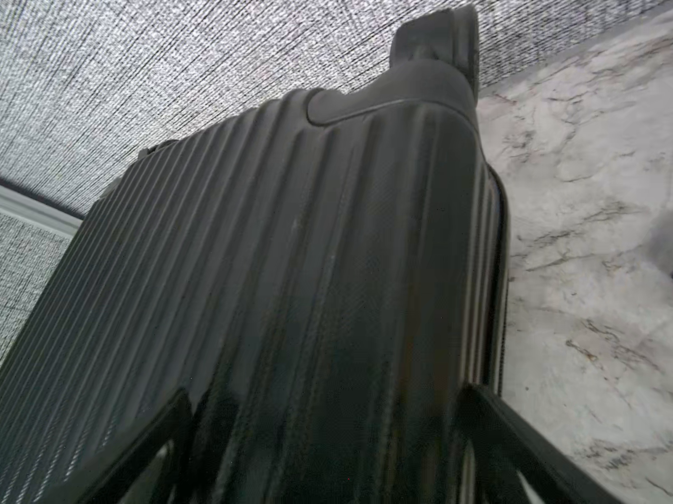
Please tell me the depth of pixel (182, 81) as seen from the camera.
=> ~37.7 centimetres
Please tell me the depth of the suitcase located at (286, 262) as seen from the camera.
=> ~10.6 centimetres
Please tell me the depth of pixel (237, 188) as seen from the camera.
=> ~14.4 centimetres
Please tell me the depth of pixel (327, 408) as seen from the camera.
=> ~8.0 centimetres
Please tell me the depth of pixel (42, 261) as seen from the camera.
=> ~63.7 centimetres
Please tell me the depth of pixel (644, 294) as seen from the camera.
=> ~20.7 centimetres
